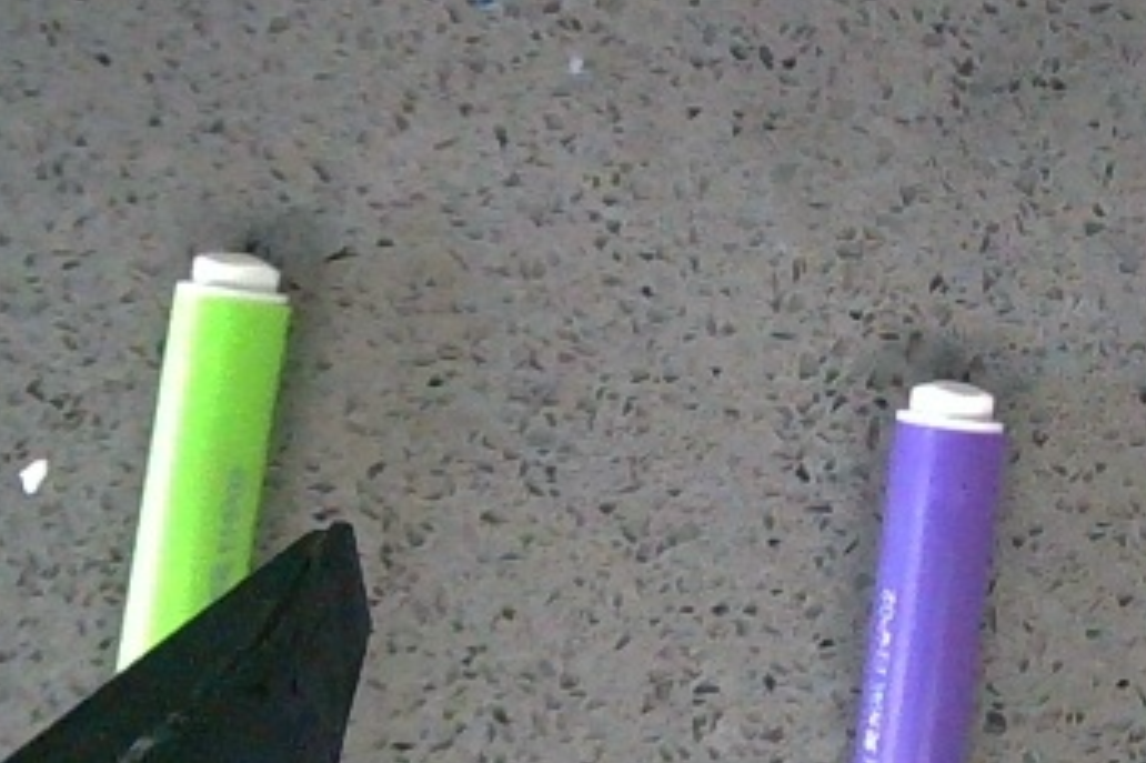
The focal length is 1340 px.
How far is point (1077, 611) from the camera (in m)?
0.192
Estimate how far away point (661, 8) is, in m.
0.197
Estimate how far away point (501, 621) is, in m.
0.192
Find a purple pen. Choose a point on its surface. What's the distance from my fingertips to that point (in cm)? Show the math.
Where the fingertips would meet: pixel (885, 586), depth: about 10.2 cm
Purple pen: pixel (911, 718), depth: about 18.2 cm
Forward = object depth - fingertip depth = 18.2 - 10.2 = 8.0 cm
Right of the fingertips: about 1.1 cm
Down from the fingertips: about 3.5 cm
Straight-line distance = sqrt(forward^2 + right^2 + down^2) = sqrt(8.0^2 + 1.1^2 + 3.5^2) = 8.8 cm
